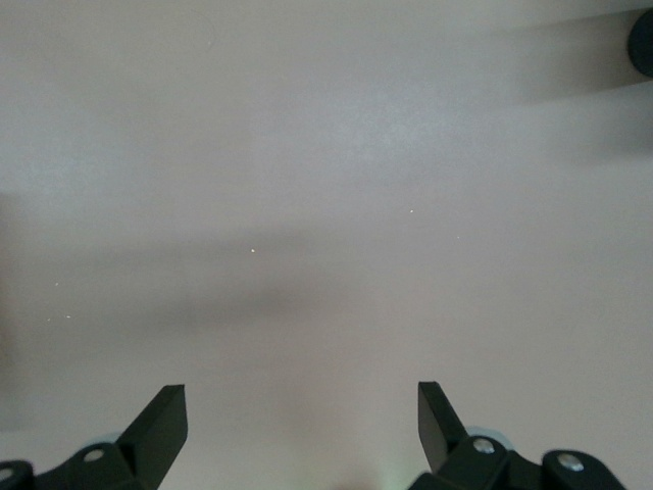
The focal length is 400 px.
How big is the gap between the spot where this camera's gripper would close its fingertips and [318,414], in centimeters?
53.3

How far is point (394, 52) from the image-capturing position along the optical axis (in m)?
0.551

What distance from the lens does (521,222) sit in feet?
1.940

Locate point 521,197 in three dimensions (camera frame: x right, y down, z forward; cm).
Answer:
(28.7, -7.3, 58.5)

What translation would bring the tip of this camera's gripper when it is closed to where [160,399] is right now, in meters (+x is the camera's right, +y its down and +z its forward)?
(-0.047, -0.007, -0.028)

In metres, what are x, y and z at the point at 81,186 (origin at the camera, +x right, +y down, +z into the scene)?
(-0.371, -0.090, 0.586)

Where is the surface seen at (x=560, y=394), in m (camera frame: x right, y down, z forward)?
(0.379, 0.242, 0.641)

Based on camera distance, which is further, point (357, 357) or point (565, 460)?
point (357, 357)

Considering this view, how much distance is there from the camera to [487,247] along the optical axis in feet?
1.963

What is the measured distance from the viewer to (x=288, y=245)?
0.600 m

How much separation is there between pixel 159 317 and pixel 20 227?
0.818 ft

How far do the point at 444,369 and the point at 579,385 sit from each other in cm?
22.4

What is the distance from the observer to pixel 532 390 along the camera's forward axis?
64.0 centimetres

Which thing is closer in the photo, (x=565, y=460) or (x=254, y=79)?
(x=565, y=460)

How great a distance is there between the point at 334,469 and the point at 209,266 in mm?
401

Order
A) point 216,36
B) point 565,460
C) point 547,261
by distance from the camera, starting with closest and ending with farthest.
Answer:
point 565,460, point 216,36, point 547,261

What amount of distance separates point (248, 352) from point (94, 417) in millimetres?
289

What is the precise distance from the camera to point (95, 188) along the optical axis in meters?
0.587

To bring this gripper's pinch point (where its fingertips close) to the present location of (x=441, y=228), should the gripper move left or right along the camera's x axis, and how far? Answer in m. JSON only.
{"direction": "right", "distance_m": 0.180}

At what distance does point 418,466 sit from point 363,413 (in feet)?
0.448

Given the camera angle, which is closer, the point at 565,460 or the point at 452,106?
the point at 565,460

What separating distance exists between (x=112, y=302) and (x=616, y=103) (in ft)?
2.657

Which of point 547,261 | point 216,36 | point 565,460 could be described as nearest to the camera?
point 565,460

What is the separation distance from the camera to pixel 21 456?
66.9 cm

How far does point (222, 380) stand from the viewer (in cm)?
64.0

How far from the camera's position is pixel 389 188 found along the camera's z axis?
1.917 feet

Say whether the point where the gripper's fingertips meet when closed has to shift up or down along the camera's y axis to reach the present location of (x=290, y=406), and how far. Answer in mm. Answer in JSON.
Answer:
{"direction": "down", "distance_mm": 204}
